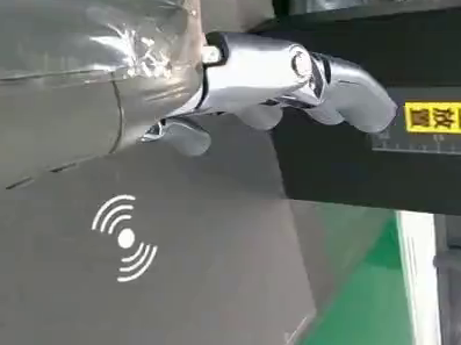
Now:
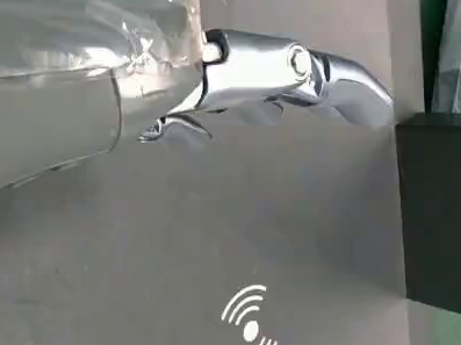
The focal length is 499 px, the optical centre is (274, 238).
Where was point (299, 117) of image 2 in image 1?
hidden
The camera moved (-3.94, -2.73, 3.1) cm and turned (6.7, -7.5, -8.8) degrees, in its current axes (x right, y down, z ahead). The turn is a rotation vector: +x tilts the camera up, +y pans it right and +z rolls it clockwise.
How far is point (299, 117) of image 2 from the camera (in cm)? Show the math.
Same point in image 1: hidden, so can't triangulate
Estimated depth ≈ 28.9 cm
